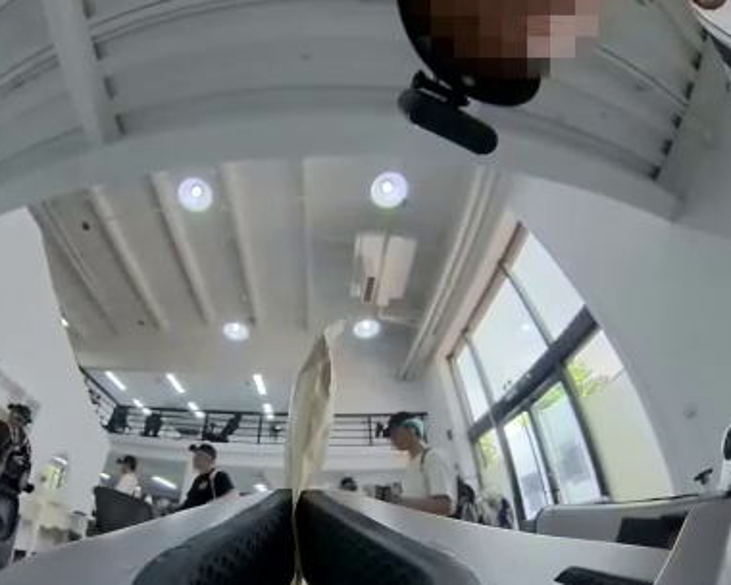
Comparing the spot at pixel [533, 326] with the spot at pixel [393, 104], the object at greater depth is the spot at pixel [533, 326].
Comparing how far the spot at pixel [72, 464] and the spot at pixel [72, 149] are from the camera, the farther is the spot at pixel [72, 464].
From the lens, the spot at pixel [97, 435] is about 3.05 metres away.
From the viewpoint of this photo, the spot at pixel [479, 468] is 4.81 metres away.
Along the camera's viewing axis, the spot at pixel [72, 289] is 5.00 metres out.
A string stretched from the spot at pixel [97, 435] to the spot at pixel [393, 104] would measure 5.76 metres.
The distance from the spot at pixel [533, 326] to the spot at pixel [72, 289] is 9.71 metres.
